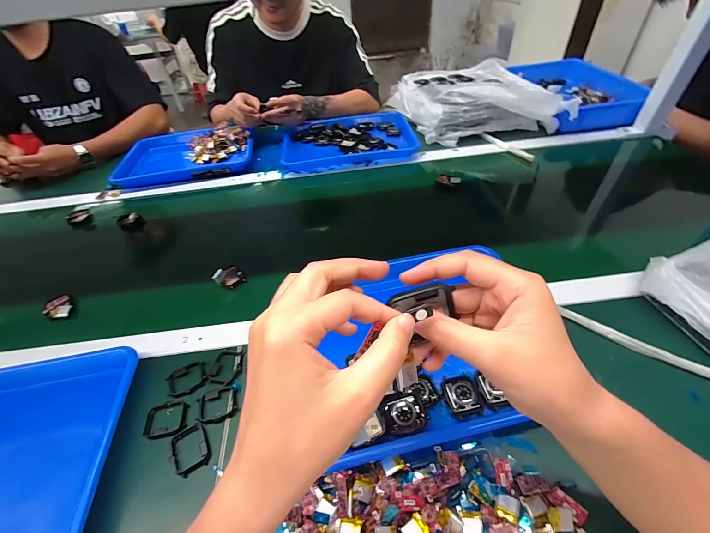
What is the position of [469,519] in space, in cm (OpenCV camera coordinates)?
(10.1, 22.4, 28.8)

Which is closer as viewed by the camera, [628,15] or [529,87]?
[529,87]

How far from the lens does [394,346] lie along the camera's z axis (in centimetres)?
16.6

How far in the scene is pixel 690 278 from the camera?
1.292ft

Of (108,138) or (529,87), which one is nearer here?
(529,87)

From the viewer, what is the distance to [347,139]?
2.655ft

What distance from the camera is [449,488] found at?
30.3 centimetres

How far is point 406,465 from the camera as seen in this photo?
0.318 meters

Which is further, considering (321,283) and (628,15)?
(628,15)

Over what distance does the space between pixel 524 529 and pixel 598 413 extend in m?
0.176

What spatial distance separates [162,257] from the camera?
1.350 m

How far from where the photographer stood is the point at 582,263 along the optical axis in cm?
89.9

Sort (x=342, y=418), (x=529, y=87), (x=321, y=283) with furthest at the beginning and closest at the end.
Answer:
1. (x=529, y=87)
2. (x=321, y=283)
3. (x=342, y=418)

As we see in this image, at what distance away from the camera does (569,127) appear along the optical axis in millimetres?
737

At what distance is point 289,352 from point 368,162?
26.24 inches

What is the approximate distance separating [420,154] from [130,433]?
0.722 m

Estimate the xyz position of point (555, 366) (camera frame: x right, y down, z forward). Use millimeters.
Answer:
(110, 55, 179)

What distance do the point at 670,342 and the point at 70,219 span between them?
1054 mm

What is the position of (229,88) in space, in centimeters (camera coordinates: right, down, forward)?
(-39.2, -55.5, 101.5)

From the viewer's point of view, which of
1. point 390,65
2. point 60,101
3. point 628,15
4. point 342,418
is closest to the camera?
point 342,418

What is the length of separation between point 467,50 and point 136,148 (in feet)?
7.431

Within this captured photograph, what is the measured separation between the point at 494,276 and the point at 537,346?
0.045 m

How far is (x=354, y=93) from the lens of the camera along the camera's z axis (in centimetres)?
91.0
